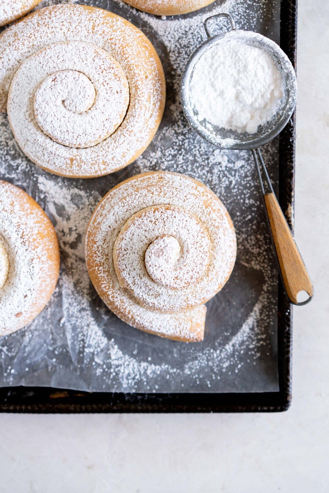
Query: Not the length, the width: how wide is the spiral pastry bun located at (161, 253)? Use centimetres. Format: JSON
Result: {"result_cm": 10}
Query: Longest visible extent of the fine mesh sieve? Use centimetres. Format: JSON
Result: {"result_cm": 20}
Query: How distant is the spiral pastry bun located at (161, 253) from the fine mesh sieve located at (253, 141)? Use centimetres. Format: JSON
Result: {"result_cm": 10}
